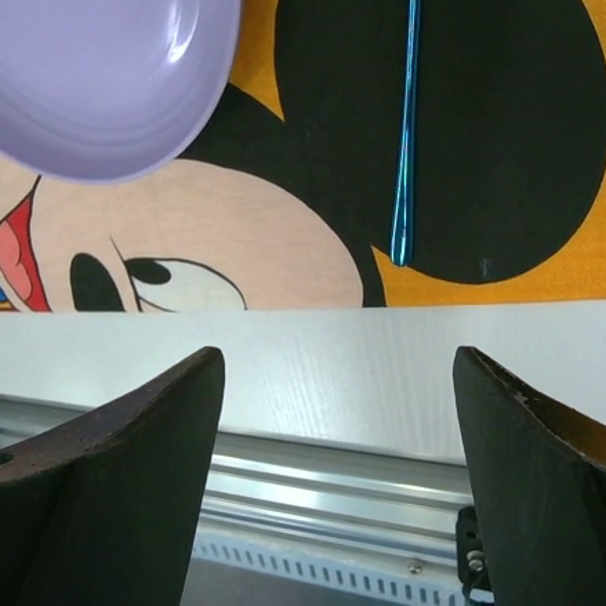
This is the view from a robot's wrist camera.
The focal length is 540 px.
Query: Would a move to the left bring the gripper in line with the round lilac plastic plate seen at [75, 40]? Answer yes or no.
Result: Yes
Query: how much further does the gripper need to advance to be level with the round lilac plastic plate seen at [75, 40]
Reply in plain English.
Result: Around 17.4 cm to go.
